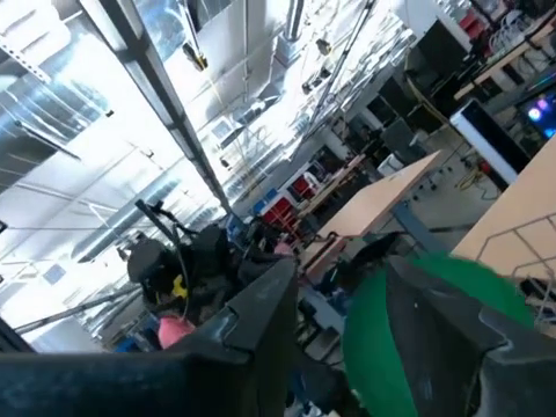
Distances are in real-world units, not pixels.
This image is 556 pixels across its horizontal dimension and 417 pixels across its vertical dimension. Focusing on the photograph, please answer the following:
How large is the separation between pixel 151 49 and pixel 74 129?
111.8 cm

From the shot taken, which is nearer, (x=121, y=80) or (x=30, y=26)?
(x=30, y=26)

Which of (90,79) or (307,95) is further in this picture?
(307,95)

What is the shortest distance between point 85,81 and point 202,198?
124.86 inches

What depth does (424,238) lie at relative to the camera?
2.492 meters

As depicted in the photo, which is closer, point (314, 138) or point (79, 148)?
point (79, 148)

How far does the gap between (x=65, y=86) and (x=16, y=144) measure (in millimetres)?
504

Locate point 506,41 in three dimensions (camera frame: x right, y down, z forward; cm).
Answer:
(206.3, -151.1, 321.5)

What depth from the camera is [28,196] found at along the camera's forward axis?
3903mm

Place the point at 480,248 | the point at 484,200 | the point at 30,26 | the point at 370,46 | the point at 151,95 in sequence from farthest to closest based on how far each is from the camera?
the point at 370,46 > the point at 484,200 > the point at 151,95 > the point at 30,26 > the point at 480,248

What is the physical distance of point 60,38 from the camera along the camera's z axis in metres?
2.168

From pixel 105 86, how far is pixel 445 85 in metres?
3.365

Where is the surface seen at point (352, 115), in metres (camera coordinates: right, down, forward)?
(1.187, -1.470, 5.882)

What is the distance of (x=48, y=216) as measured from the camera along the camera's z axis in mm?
4376

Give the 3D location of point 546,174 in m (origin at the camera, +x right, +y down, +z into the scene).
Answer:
(0.776, -0.099, 1.024)

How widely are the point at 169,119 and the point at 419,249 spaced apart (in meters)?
2.221

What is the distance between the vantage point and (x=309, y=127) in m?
5.879

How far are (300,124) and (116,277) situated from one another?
11.588 ft

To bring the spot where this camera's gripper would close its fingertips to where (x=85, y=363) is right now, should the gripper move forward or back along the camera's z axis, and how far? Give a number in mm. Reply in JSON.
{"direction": "back", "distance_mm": 71}

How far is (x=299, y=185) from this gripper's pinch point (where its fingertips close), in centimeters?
574.6

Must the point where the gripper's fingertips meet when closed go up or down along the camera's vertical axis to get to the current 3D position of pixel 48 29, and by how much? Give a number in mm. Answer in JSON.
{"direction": "up", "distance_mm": 954}

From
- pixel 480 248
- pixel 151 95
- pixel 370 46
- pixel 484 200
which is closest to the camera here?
pixel 480 248

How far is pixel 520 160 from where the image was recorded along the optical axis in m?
1.890

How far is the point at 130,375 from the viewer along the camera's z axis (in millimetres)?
43

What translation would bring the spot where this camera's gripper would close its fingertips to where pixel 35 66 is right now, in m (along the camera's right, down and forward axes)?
(-1.326, -0.787, 2.045)

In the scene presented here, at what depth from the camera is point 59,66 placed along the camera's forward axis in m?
2.426

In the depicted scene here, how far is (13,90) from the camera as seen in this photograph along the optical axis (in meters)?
2.322
